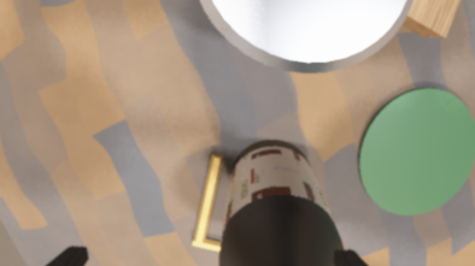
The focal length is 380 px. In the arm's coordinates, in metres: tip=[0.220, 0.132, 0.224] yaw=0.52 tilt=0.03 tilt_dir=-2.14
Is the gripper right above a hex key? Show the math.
Hex key: pixel (209, 205)
Going straight down, the gripper lands at: (230, 139)
Offset right in the picture ≈ -0.014 m
Offset up in the picture ≈ -0.043 m
Picture right, in the arm's axes = (cos(yaw), sin(yaw)) = (cos(0.52), sin(0.52)) = (0.868, 0.497)
Picture up, in the arm's axes = (-sin(yaw), cos(yaw)) = (-0.497, 0.868)
Move = offset right · picture right + offset up · picture up = -0.014 · (0.868, 0.497) + (-0.043) · (-0.497, 0.868) = (0.009, -0.044) m
New position = tip + move = (0.220, 0.132) + (0.009, -0.044) = (0.229, 0.088) m
Distance to move = √(0.009² + (-0.044)²) = 0.045 m
Lined up (within 0.02 m)? 0.045 ≥ 0.02, so no
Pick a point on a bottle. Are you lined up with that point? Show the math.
Bottle: pixel (277, 230)
Going straight down, the gripper lands at: (230, 139)
Offset right in the picture ≈ 0.023 m
Offset up in the picture ≈ -0.005 m
Picture right, in the arm's axes = (cos(yaw), sin(yaw)) = (cos(0.52), sin(0.52)) = (0.868, 0.497)
Picture up, in the arm's axes = (-sin(yaw), cos(yaw)) = (-0.497, 0.868)
Move = offset right · picture right + offset up · picture up = 0.023 · (0.868, 0.497) + (-0.005) · (-0.497, 0.868) = (0.022, 0.007) m
New position = tip + move = (0.220, 0.132) + (0.022, 0.007) = (0.242, 0.139) m
Distance to move = √(0.022² + 0.007²) = 0.023 m
Lined up (within 0.02 m)? 0.023 ≥ 0.02, so no
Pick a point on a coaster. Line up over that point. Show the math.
Coaster: pixel (417, 151)
Going straight down, the gripper lands at: (230, 139)
Offset right in the picture ≈ 0.121 m
Offset up in the picture ≈ -0.010 m
Picture right, in the arm's axes = (cos(yaw), sin(yaw)) = (cos(0.52), sin(0.52)) = (0.868, 0.497)
Picture up, in the arm's axes = (-sin(yaw), cos(yaw)) = (-0.497, 0.868)
Move = offset right · picture right + offset up · picture up = 0.121 · (0.868, 0.497) + (-0.010) · (-0.497, 0.868) = (0.110, 0.051) m
New position = tip + move = (0.220, 0.132) + (0.110, 0.051) = (0.330, 0.183) m
Distance to move = √(0.110² + 0.051²) = 0.121 m
Lined up before the move (within 0.02 m)? 0.121 ≥ 0.02, so no
